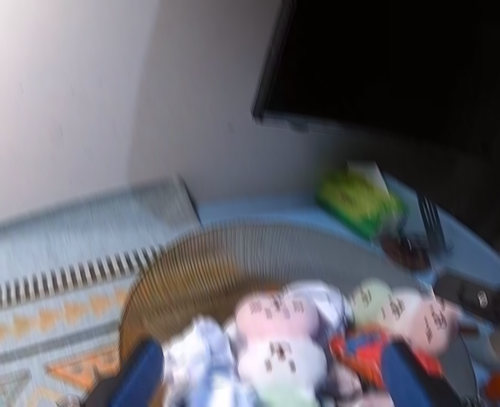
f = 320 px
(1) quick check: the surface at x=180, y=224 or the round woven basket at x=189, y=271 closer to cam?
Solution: the round woven basket at x=189, y=271
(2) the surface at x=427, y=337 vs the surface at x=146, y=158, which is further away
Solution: the surface at x=146, y=158
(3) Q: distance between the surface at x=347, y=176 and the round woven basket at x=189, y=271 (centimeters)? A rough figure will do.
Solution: 38 centimeters
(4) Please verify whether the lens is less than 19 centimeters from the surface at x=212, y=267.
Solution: no
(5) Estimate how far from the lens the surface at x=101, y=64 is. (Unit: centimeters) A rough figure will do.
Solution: 29 centimeters
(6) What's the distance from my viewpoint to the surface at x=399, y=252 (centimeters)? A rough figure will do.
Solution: 47 centimeters
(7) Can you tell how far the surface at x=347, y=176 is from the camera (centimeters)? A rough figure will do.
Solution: 55 centimeters
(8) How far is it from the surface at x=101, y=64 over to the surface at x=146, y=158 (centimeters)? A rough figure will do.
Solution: 13 centimeters
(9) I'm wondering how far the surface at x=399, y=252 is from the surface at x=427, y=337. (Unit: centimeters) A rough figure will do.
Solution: 30 centimeters
